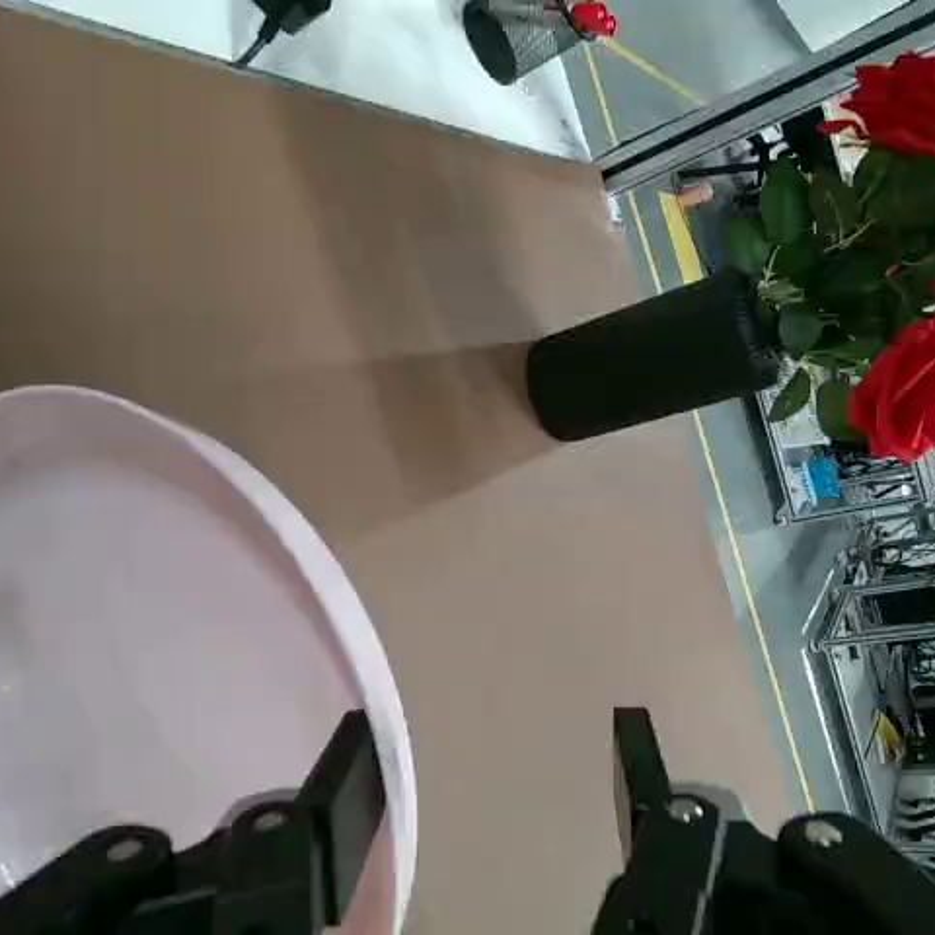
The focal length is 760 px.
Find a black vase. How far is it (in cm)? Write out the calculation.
Pixel: (688, 349)
Endpoints: (533, 408), (758, 324)
Size in pixels = sqrt((758 - 533)^2 + (408 - 324)^2) = 240 px
Real size: about 19.3 cm
Distance from the camera = focal length * real size / size in pixels = 760 * 19.3 / 240 = 61.1 cm
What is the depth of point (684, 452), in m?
0.903
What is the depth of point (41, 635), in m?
0.207
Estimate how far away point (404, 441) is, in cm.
49.1
